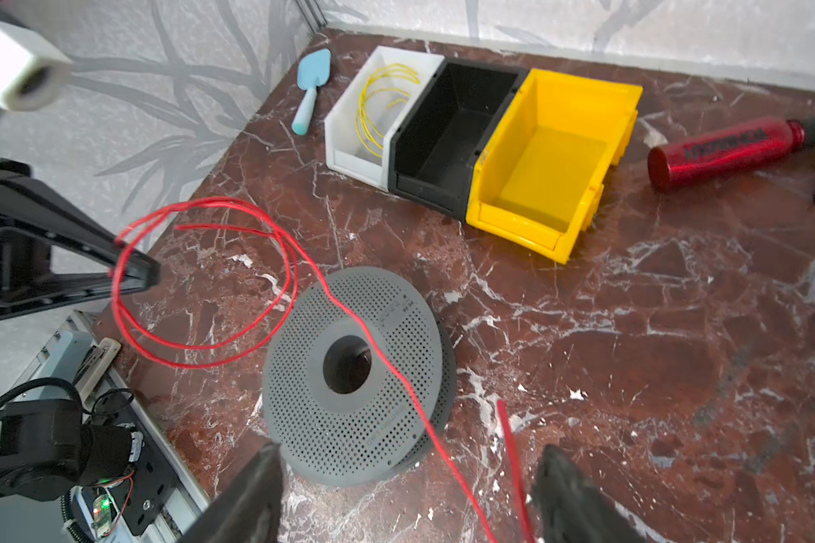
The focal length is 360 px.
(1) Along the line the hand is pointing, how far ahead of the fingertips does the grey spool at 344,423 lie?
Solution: 0.177 m.
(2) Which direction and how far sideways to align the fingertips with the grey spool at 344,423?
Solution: 0.054 m to the left.
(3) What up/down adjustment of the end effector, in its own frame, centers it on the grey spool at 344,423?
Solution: 0.200 m down.
